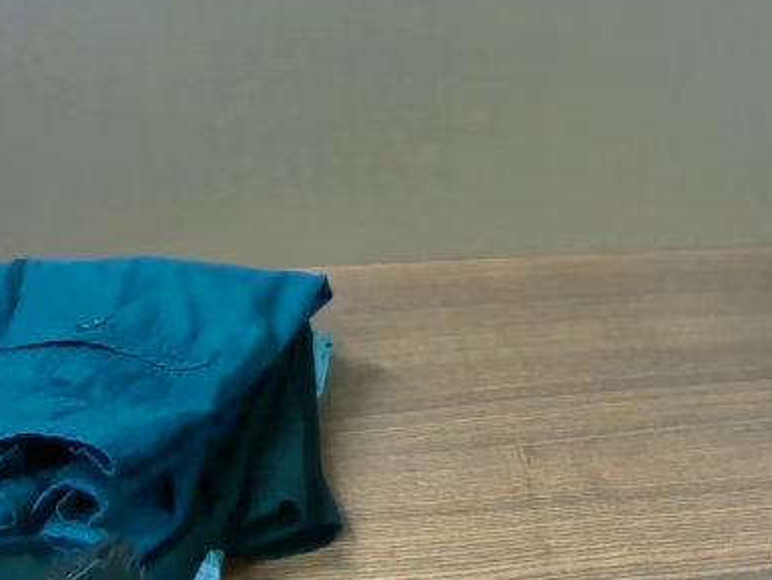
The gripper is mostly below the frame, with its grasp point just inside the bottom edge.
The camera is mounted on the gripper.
**Does the blue garment seen at column 35, row 384 appear on the right-hand side relative to the gripper? Format: JSON**
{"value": false}

**Would moving the gripper 30 centimeters in its pointing direction leave it still before the blue garment seen at column 35, row 384? Format: JSON**
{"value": false}

